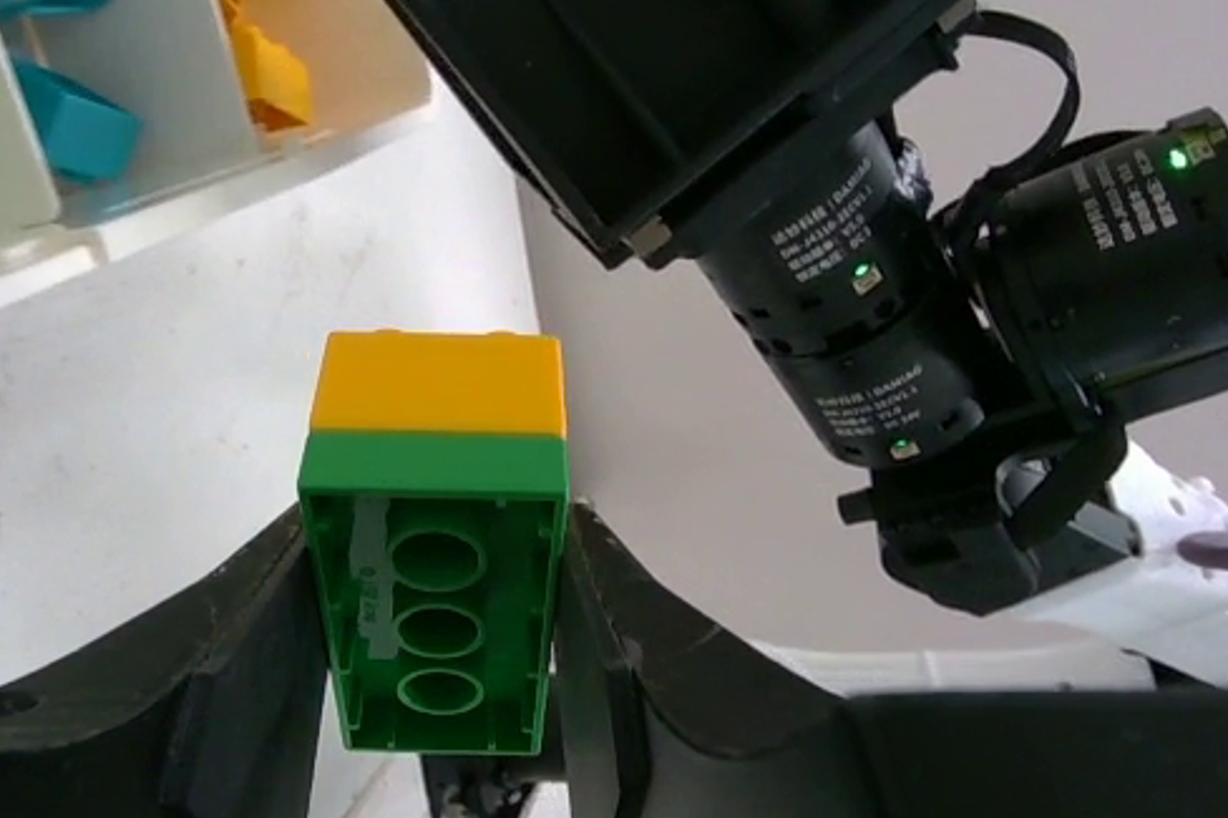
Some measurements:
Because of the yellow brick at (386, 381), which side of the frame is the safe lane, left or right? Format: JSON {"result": "right"}
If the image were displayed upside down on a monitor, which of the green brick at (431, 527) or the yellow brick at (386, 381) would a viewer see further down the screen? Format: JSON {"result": "the yellow brick"}
